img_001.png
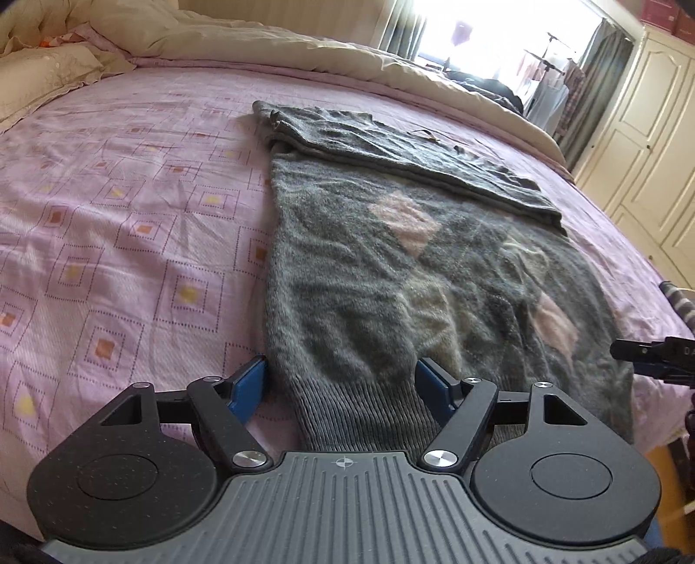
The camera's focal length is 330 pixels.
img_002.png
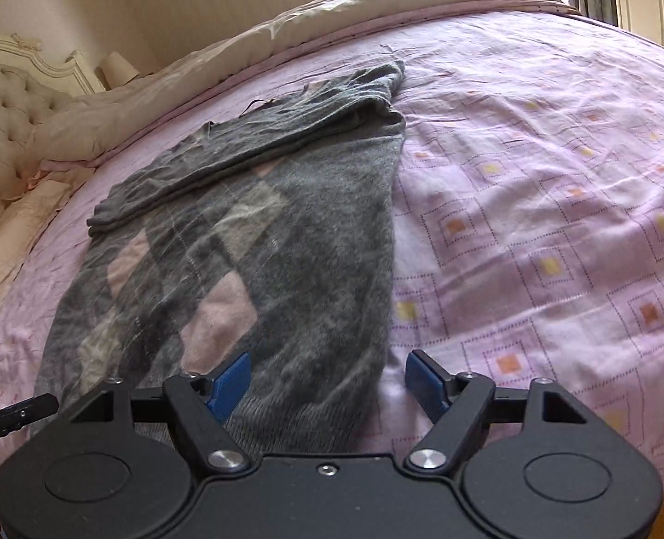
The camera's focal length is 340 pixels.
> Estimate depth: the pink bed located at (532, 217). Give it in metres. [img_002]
~0.163 m.
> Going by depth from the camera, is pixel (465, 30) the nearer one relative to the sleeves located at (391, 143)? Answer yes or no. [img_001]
No.
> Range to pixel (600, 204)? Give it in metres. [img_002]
~0.146 m.
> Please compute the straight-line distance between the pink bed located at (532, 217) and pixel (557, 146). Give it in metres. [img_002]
~0.083 m.
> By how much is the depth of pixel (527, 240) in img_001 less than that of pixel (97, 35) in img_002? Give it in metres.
1.062 m.
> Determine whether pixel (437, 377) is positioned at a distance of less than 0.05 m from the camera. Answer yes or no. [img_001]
No.
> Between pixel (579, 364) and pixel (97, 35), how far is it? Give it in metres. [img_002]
~2.508 m.
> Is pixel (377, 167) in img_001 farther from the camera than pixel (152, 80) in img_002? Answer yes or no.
No.
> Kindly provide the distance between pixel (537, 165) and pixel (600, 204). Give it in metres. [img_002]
~0.052 m.
